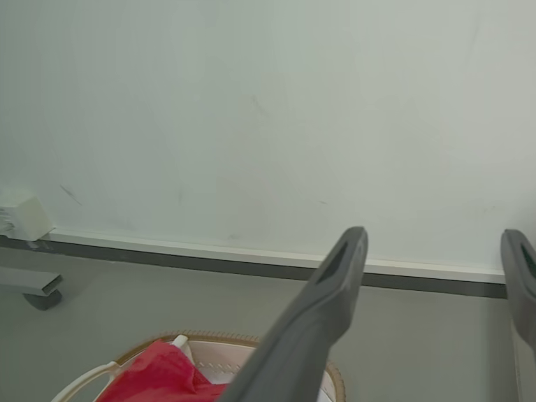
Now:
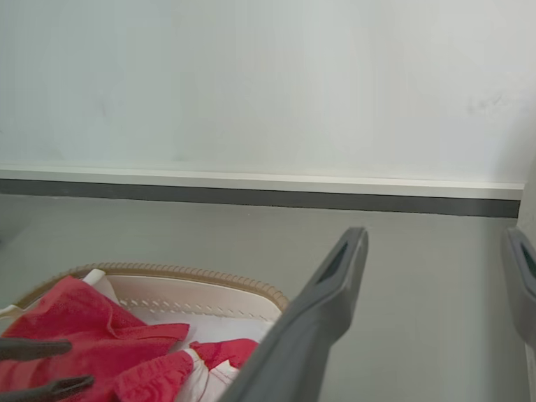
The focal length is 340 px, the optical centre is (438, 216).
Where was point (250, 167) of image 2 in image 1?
[291, 248]
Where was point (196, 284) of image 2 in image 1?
hidden
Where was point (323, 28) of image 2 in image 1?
[367, 154]
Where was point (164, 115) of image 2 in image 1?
[229, 206]
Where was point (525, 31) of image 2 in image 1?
[517, 163]
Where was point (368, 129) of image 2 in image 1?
[393, 224]
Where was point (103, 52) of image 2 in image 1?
[191, 158]
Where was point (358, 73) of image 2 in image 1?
[390, 185]
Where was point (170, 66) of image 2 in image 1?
[244, 171]
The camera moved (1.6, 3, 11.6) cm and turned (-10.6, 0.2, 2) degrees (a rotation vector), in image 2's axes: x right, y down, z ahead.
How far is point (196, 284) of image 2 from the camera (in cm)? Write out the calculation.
Same point in image 1: hidden, so can't triangulate
Depth ≈ 33.2 cm
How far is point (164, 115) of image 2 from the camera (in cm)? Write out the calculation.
Same point in image 1: (229, 206)
Lens distortion: too large to triangulate
Depth ≈ 48.9 cm
